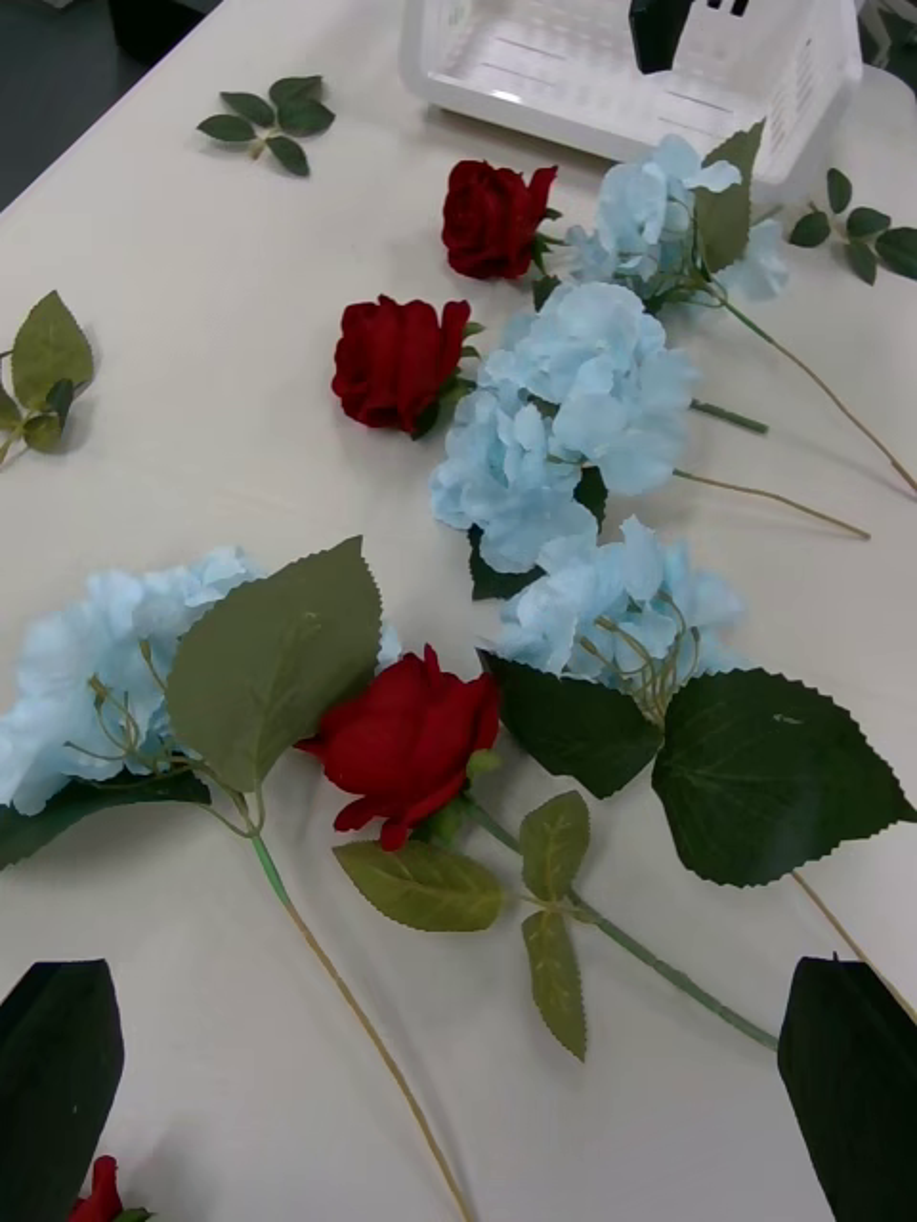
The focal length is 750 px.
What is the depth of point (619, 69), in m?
0.751
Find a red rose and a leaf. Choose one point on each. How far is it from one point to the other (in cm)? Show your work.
Red rose: at (411, 739), depth ≈ 30.3 cm
Leaf: at (740, 778), depth ≈ 28.4 cm
Difference across the image ≈ 12.6 cm
Depth difference = 30.3 − 28.4 = 1.9 cm
Total distance = √(difference across the image² + depth difference²) = √(12.6² + 1.9²) = 12.7 cm
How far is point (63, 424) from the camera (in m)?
0.428
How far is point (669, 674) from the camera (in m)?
0.336
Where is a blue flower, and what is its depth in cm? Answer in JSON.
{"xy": [56, 722], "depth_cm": 28.4}
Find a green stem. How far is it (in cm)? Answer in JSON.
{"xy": [476, 812], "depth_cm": 35.0}
